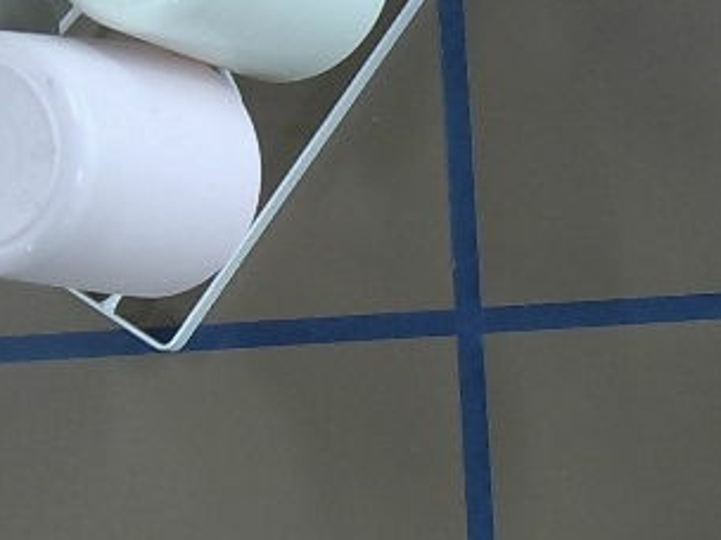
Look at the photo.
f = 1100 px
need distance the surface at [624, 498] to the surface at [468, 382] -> 2.8 inches
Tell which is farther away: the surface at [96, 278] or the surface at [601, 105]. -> The surface at [601, 105]
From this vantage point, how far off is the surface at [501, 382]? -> 16.0 inches
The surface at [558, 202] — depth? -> 16.3 inches
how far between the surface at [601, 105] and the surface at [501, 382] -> 4.4 inches
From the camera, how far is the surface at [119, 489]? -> 16.3 inches
